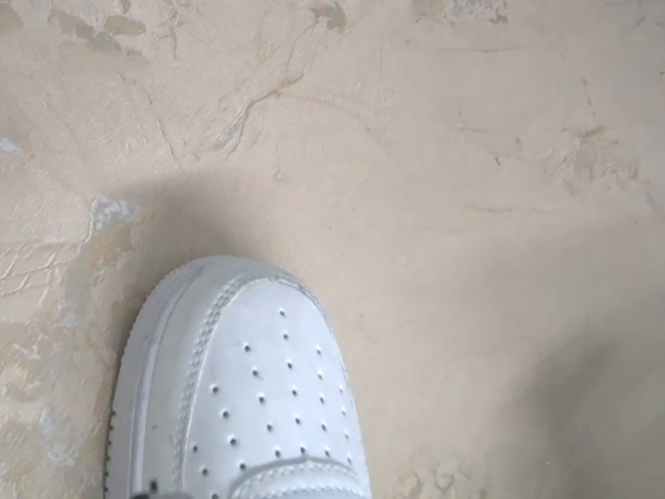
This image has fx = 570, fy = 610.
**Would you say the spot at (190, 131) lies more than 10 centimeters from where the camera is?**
Yes.

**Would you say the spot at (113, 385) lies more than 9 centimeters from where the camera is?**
Yes.

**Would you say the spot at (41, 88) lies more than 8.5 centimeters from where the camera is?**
Yes.

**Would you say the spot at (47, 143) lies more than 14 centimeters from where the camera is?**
Yes.

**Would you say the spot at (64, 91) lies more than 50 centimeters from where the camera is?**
No.

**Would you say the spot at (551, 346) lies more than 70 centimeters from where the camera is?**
No.

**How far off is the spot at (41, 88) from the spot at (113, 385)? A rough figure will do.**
About 11 centimeters.

